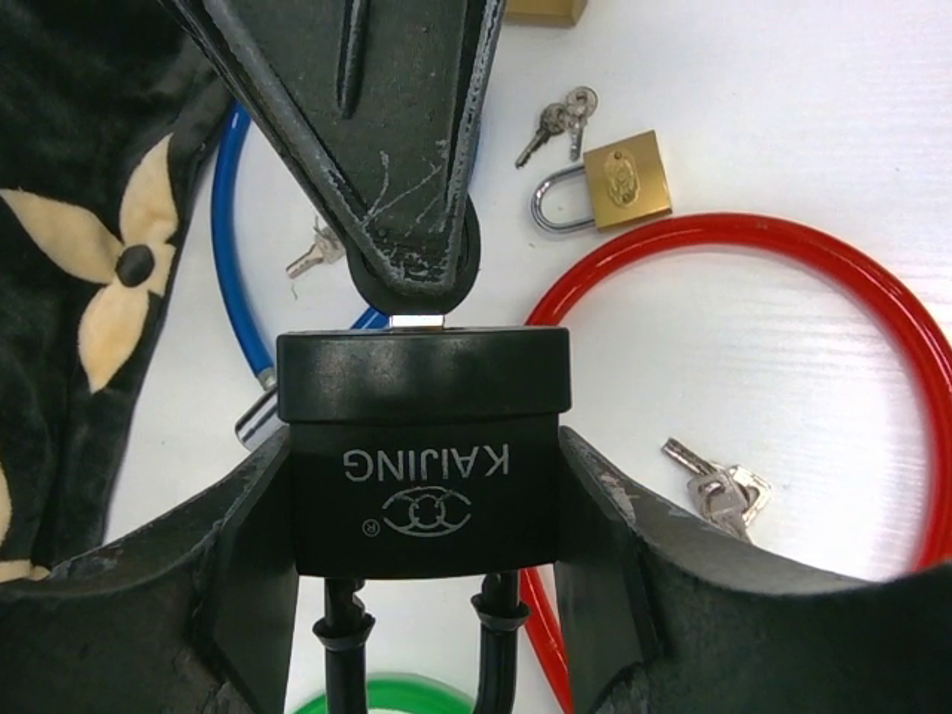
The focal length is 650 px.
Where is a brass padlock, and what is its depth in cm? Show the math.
Location: (625, 179)
Endpoints: (531, 204), (663, 171)
Size in the image = √((663 - 531)² + (204 - 171)²) = 136 px
True size ≈ 5.8 cm
Depth = focal length · true size / size in the image = 650 · 5.8 / 136 = 27.7 cm
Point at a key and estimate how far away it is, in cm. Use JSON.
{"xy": [417, 319], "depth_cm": 12.7}
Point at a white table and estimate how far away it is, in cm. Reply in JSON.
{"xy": [766, 89], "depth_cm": 25.9}
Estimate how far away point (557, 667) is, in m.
0.245
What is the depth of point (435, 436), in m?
0.117
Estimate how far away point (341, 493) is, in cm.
11.8
